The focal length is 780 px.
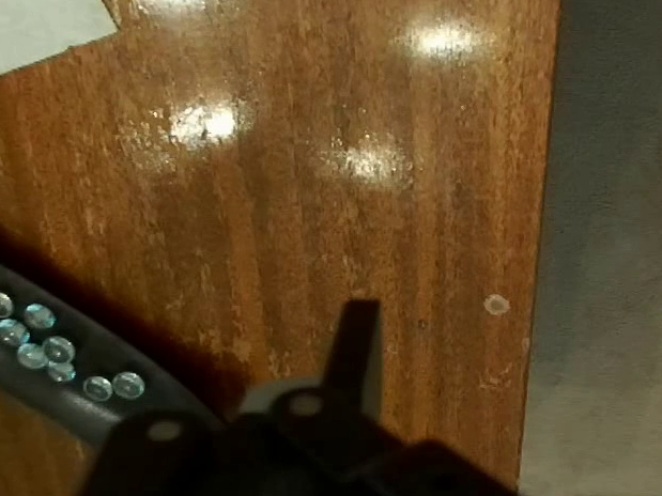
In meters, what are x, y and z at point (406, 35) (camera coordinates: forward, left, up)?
(0.395, -0.039, 0.108)

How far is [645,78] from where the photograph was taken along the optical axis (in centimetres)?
115.8

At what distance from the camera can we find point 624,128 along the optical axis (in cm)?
121.0

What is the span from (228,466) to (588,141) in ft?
4.002

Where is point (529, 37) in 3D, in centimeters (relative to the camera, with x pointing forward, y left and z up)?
(38.3, -10.0, 10.5)

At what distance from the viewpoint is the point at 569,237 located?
1337 mm

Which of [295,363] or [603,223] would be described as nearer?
[295,363]

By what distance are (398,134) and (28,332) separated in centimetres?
28.3

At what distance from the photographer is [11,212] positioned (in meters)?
0.508

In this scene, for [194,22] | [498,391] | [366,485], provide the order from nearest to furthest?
1. [366,485]
2. [194,22]
3. [498,391]

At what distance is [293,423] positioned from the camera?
0.371 ft

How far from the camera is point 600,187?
127.4 centimetres

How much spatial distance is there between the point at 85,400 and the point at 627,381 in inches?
47.15

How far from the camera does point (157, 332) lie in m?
0.538

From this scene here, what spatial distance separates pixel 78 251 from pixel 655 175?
3.309 feet

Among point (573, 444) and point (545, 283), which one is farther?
point (573, 444)

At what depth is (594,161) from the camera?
1250mm
